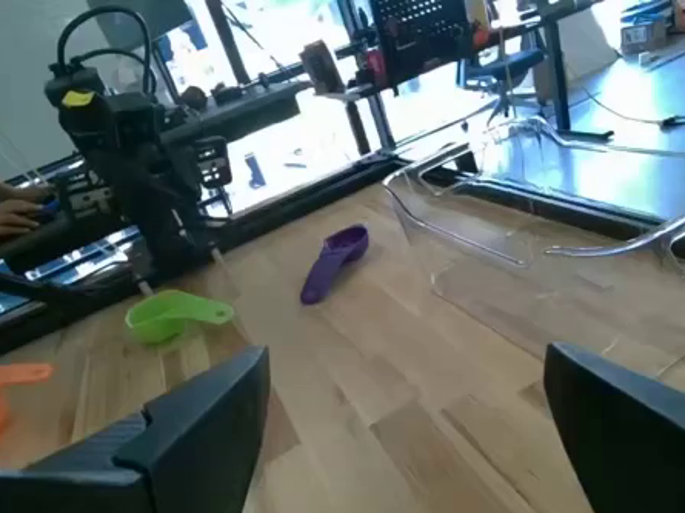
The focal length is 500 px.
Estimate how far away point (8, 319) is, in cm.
71.4
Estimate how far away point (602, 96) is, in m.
3.397
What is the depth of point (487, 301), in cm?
42.2
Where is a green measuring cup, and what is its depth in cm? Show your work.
Location: (159, 316)
Opposite edges: (127, 327), (216, 300)
Size in pixels = sqrt((216 - 127)^2 + (327 - 300)^2) = 93 px
True size: about 10.0 cm
Distance = focal length * true size / size in pixels = 500 * 10.0 / 93 = 53.8 cm
